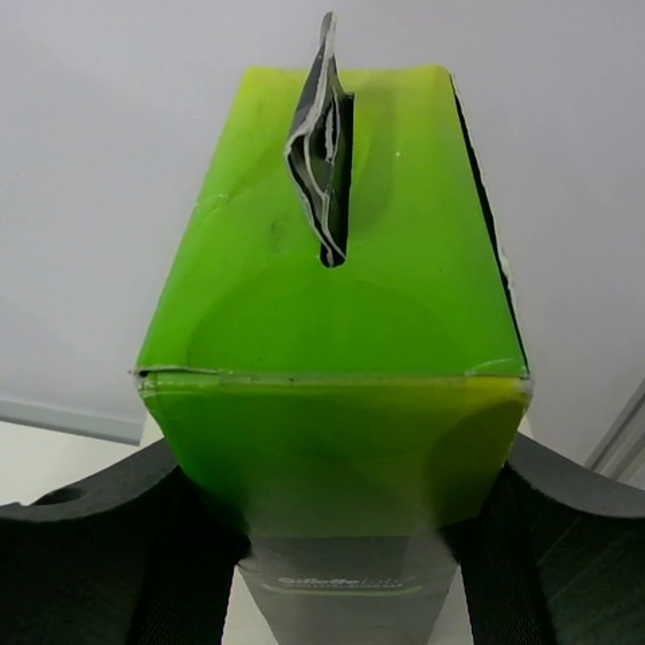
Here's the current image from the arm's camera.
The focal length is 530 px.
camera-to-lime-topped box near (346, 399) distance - 2.7 inches.
